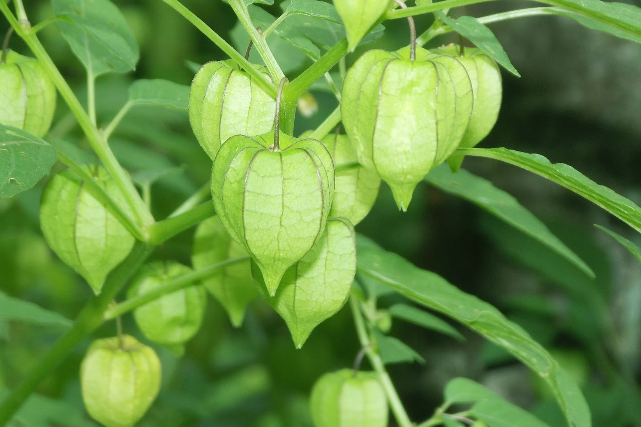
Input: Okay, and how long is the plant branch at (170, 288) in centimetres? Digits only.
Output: 3.6
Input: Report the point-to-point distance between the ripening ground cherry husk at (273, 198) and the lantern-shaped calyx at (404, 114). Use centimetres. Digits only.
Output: 3.1
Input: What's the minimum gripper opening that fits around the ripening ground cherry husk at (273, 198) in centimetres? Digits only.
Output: 2.2
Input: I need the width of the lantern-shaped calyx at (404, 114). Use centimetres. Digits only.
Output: 2.4
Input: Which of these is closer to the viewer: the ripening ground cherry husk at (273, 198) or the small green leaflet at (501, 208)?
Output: ripening ground cherry husk
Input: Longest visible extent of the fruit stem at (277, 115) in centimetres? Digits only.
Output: 1.4
